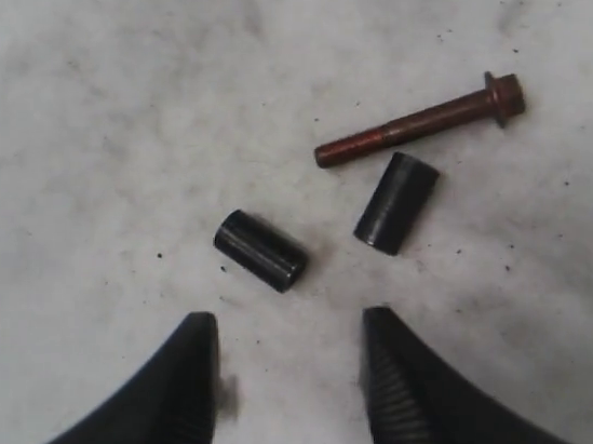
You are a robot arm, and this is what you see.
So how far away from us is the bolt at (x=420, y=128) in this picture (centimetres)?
Depth: 19.1 cm.

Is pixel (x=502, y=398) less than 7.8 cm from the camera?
no

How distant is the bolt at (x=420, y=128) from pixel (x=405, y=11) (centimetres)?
Somewhere around 4.7 cm.

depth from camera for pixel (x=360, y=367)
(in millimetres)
Around 205 mm.

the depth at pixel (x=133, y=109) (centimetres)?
The depth is 22.8 cm.

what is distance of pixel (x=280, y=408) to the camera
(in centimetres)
Looks like 21.3 cm.

